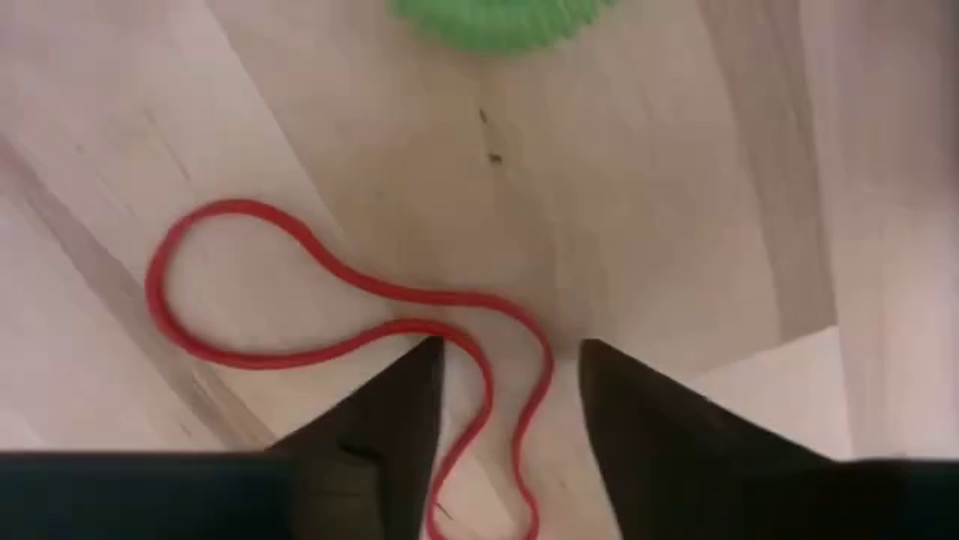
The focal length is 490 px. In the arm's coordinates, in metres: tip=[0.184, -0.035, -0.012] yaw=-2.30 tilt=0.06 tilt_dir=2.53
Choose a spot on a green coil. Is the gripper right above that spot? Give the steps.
Green coil: at (504, 27)
Spot straight below the gripper: (522, 355)
Gap right in the image ≈ -0.006 m
Gap up in the image ≈ 0.066 m
Image right, in the arm's axes = (cos(yaw), sin(yaw)) = (cos(-2.30), sin(-2.30)) = (-0.666, -0.746)
Image up, in the arm's axes = (-sin(yaw), cos(yaw)) = (0.746, -0.666)
Move = gap right * image right + gap up * image up = -0.006 * (-0.666, -0.746) + 0.066 * (0.746, -0.666) = (0.053, -0.039) m
New position = tip + move = (0.184, -0.035) + (0.053, -0.039) = (0.237, -0.074) m
Distance to move = sqrt(0.053^2 + (-0.039)^2) = 0.066 m
Lined up (within 0.02 m)? 0.066 >= 0.02, so no
